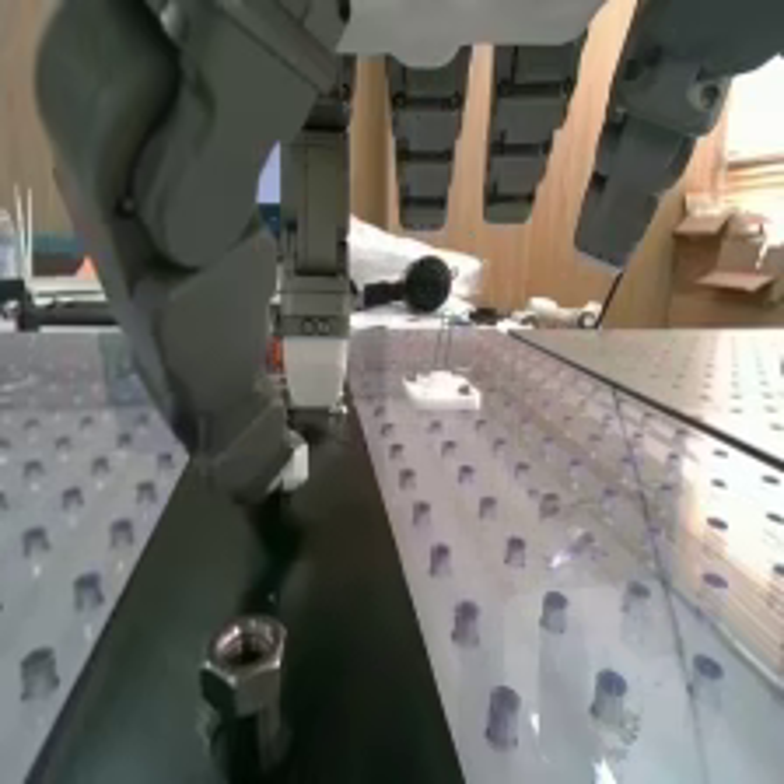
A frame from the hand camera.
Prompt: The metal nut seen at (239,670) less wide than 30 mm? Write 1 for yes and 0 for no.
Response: 1

